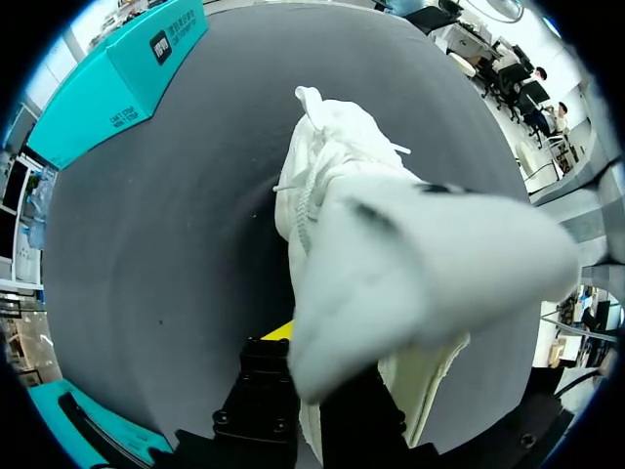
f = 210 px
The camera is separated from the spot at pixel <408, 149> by 19.8 centimetres.
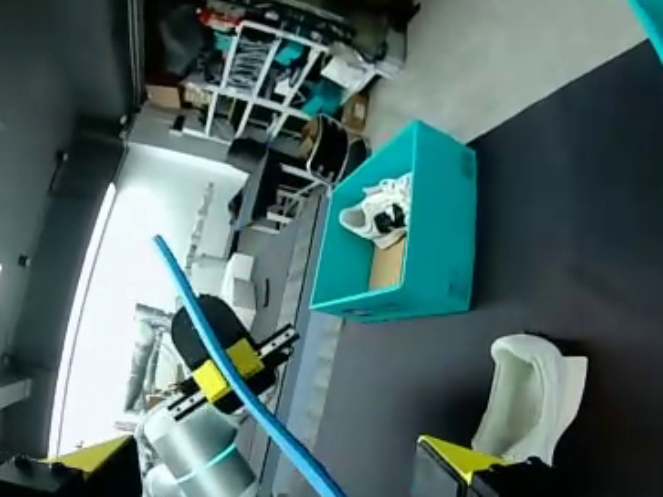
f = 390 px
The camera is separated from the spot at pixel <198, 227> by 412.7 centimetres.
